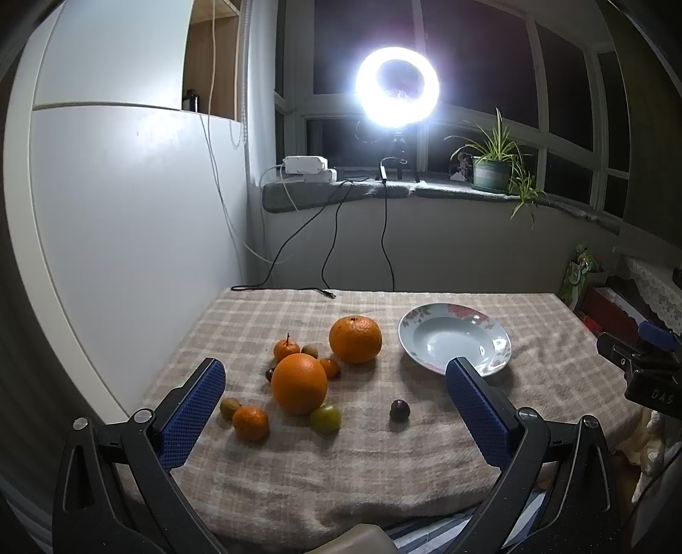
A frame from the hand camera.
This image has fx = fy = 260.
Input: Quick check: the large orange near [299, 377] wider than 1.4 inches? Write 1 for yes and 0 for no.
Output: 1
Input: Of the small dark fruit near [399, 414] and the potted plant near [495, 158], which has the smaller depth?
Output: small dark fruit
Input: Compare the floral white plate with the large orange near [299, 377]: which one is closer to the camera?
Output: large orange
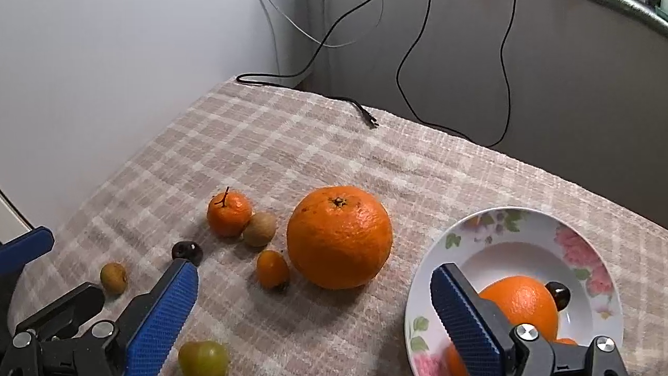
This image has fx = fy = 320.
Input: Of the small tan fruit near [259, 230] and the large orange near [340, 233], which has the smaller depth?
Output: large orange
